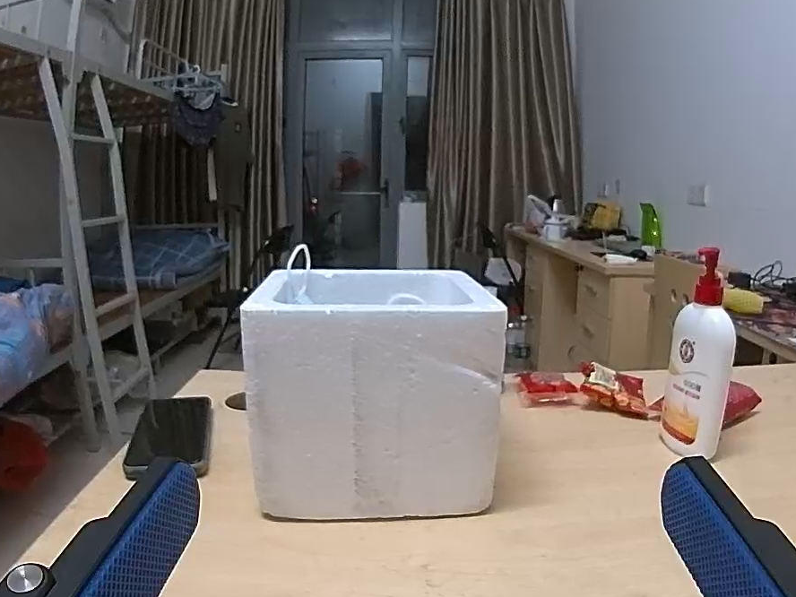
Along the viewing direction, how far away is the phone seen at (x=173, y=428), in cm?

48.9

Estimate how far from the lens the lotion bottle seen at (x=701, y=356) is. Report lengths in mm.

452

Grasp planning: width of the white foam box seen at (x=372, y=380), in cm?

17.2

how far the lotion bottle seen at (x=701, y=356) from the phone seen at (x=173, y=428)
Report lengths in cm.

50.1

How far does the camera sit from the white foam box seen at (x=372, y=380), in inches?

14.2

